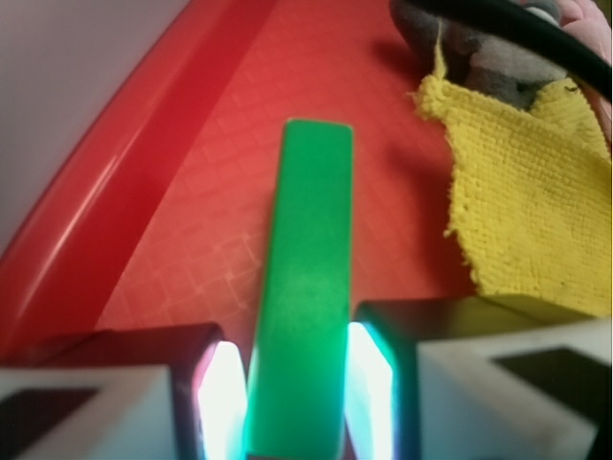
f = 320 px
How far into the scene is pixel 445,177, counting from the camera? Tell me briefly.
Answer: That's 10.5 centimeters.
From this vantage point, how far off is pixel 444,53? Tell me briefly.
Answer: 9.4 centimeters.
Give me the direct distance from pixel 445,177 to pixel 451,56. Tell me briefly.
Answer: That's roughly 3.8 centimeters.
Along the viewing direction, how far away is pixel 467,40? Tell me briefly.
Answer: Looks like 8.8 centimeters.
